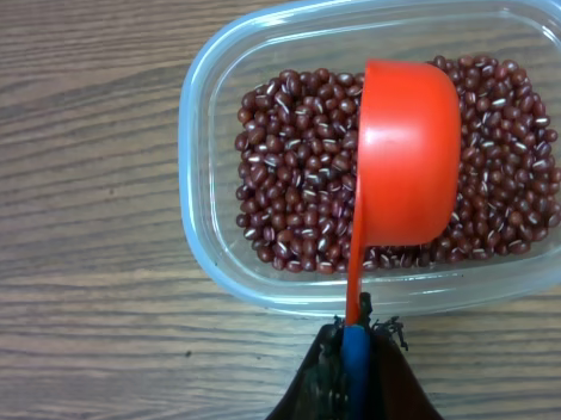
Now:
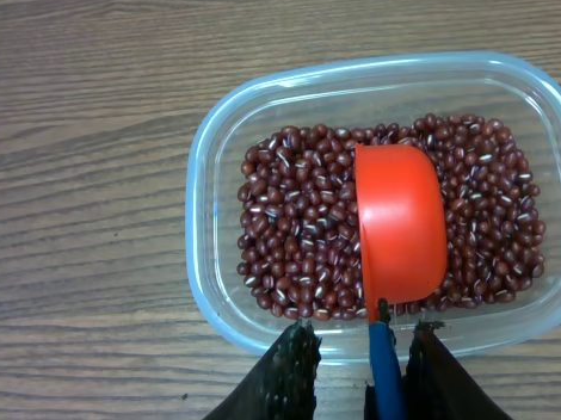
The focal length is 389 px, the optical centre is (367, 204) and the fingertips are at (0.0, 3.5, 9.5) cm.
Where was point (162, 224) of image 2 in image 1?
[159, 181]
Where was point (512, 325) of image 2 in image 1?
[524, 274]
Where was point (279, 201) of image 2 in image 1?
[279, 150]
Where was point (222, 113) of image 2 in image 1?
[215, 52]
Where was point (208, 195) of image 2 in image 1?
[202, 149]
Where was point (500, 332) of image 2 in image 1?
[512, 282]
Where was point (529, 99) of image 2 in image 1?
[546, 32]
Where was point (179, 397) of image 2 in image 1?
[183, 355]
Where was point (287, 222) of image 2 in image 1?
[287, 172]
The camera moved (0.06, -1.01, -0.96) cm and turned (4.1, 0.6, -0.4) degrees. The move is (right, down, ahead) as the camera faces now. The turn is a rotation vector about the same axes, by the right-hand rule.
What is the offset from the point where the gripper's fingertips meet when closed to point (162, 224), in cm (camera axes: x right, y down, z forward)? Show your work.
Match in image 1: (159, 181)
Lens distortion: small
Without the rotation = (159, 181) rotated by (-4.1, -0.6, 0.4) degrees = (154, 207)
Shift in y = 207 − 224 = -17 px
Pixels from centre = 207 − 204 = 3 px
Depth = (focal length × move down − pixels from centre × move ahead) ÷ shift = (389 × (-1.01) − 3 × (-0.96)) ÷ (-17) = (-392.89 − (-2.88)) ÷ (-17) = -390.01 ÷ (-17) = 22.9 cm
Right of the camera = (x − centre x) × depth ÷ focal length = (162 − 367) × 22.9 ÷ 389 = -12.1 cm
Down from the camera = (y − centre y) × depth ÷ focal length = (224 − 204) × 22.9 ÷ 389 = 1.2 cm
Offset = (right, down, depth) − fingertips = (-12.1, 1.2, 22.9) − (0.0, 3.5, 9.5) = (-12.1, -2.3, 13.4) cm
Between the fingers? no
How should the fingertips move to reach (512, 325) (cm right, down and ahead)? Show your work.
Match in image 1: (524, 274)
Lens distortion: small
Without the rotation = (524, 274) rotated by (-4.1, -0.6, 0.4) degrees = (521, 304)
Shift in y = 304 − 325 = -21 px
Pixels from centre = 304 − 204 = 100 px
Depth = (focal length × move down − pixels from centre × move ahead) ÷ shift = (389 × (-1.01) − 100 × (-0.96)) ÷ (-21) = (-392.89 − (-96)) ÷ (-21) = -296.89 ÷ (-21) = 14.1 cm
Right of the camera = (x − centre x) × depth ÷ focal length = (512 − 367) × 14.1 ÷ 389 = 5.3 cm
Down from the camera = (y − centre y) × depth ÷ focal length = (325 − 204) × 14.1 ÷ 389 = 4.4 cm
Offset = (right, down, depth) − fingertips = (5.3, 4.4, 14.1) − (0.0, 3.5, 9.5) = (5.3, 0.9, 4.6) cm
Between the fingers? no
